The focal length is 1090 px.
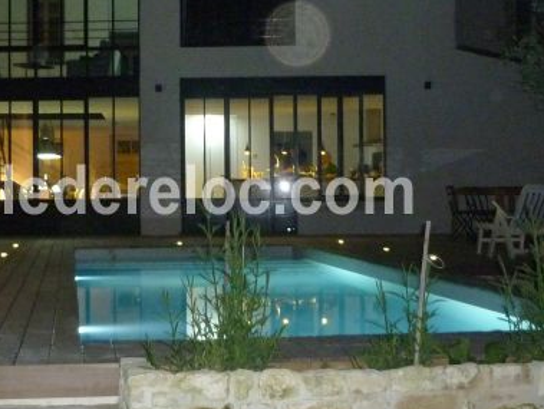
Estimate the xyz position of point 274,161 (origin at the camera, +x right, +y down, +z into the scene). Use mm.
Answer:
(39, -642, 16233)

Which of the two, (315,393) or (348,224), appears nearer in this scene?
(315,393)

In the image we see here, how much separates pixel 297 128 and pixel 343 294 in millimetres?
6330

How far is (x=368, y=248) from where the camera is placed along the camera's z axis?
1278cm

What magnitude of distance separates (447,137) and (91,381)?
12.0m

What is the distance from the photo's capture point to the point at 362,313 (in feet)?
28.8

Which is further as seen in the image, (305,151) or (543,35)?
(305,151)

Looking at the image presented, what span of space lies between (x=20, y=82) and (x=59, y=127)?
88 cm

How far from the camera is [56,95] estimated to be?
638 inches

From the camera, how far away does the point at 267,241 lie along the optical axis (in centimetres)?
1401

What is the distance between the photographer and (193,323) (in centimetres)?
451

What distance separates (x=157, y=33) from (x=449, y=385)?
1218cm

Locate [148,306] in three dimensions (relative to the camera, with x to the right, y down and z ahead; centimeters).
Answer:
(-106, 87, 928)

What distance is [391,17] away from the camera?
1608 centimetres

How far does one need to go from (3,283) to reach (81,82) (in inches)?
307

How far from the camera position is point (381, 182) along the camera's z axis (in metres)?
16.1

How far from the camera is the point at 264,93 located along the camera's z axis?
52.7ft

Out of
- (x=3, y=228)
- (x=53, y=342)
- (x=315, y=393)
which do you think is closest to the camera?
(x=315, y=393)

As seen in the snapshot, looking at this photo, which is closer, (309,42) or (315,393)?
(315,393)

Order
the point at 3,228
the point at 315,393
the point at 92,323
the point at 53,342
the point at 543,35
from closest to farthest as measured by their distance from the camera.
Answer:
the point at 315,393
the point at 53,342
the point at 92,323
the point at 543,35
the point at 3,228

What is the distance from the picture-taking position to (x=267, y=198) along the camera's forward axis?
1622 centimetres

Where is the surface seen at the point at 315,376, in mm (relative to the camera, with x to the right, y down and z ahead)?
(171, 689, 4390)

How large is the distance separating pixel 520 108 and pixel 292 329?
30.3ft
